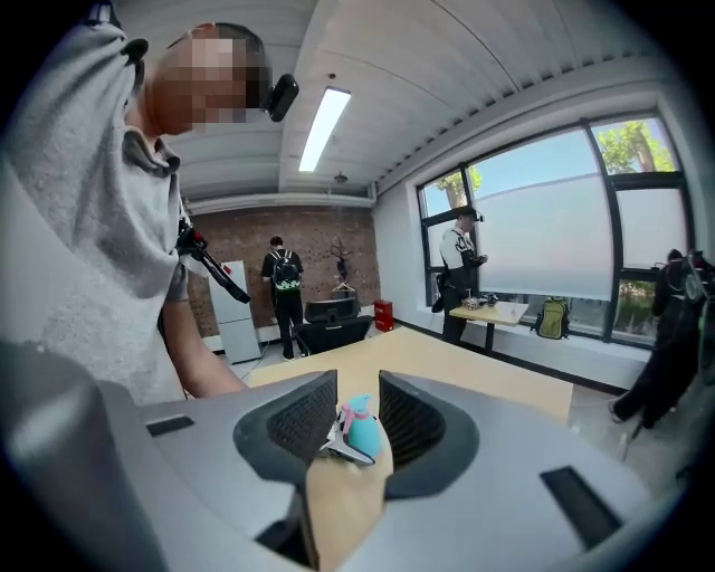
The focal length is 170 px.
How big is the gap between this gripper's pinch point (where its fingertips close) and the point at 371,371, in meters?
0.693

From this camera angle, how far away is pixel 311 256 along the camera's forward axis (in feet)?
9.839

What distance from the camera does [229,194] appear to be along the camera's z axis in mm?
2373

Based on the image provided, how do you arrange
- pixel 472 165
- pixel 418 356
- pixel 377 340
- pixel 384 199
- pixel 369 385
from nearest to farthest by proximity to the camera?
pixel 369 385
pixel 418 356
pixel 377 340
pixel 472 165
pixel 384 199

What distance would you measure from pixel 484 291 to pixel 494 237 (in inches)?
28.44

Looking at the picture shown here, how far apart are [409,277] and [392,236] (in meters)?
0.849

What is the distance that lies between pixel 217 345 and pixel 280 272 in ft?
6.373

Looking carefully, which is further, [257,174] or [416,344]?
[257,174]

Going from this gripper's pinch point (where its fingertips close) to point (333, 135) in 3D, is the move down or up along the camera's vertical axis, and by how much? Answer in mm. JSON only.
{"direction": "up", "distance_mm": 1903}

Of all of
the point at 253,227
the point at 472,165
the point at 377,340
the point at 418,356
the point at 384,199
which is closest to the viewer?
the point at 418,356

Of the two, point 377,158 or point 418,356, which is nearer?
point 418,356

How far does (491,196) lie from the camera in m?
1.638

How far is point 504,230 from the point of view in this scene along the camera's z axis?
1.605 m

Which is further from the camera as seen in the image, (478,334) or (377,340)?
(478,334)

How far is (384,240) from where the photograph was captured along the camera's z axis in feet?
10.702

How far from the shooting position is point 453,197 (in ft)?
6.959

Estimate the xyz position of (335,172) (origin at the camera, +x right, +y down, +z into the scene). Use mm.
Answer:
(-357, -1959, 2506)

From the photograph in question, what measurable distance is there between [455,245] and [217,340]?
3637 mm

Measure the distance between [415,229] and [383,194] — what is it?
1.040 meters

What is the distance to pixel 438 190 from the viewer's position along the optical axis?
2322 millimetres

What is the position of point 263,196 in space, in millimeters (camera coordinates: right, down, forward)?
(-1441, -1427, 2210)

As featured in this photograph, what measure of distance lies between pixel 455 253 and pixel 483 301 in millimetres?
539

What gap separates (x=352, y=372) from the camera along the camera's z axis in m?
0.722

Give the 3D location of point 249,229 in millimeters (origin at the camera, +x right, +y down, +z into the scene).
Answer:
(-1816, -1005, 2498)

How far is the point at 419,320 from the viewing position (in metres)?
2.811

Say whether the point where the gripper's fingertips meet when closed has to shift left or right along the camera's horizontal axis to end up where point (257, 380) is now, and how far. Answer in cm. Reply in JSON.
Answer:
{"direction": "left", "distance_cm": 46.5}

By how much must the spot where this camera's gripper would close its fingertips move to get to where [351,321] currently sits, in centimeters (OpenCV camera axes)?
(-2.7, 14.6, 91.5)
